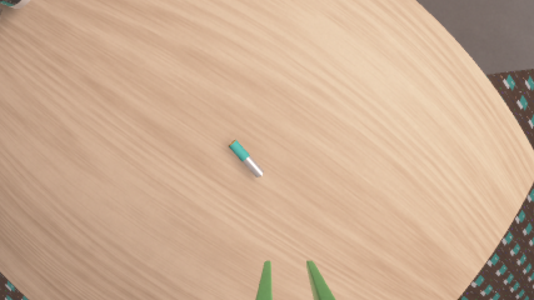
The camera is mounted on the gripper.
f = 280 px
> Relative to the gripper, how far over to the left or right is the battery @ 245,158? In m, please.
0.031 meters to the left.
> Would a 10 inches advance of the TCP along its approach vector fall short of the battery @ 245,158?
No.
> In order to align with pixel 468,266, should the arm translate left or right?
Right.
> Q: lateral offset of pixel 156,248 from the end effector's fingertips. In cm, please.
14.0 centimeters to the left.
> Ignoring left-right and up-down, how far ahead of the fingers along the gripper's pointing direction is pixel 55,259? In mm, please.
152 millimeters.
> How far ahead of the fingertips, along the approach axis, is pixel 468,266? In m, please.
0.167 meters.
